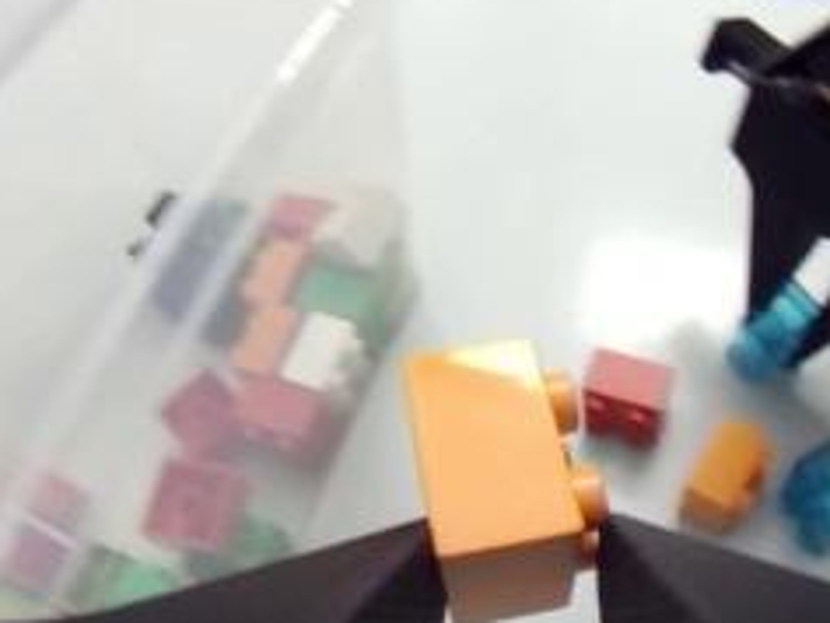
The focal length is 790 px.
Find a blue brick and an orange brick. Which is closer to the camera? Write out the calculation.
Blue brick: at (768, 341), depth ≈ 29.9 cm
Orange brick: at (520, 505), depth ≈ 9.6 cm
Depths: 9.6 < 29.9
Answer: orange brick
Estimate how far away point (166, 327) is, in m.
0.15
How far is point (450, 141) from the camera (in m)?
0.41
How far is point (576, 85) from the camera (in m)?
0.42
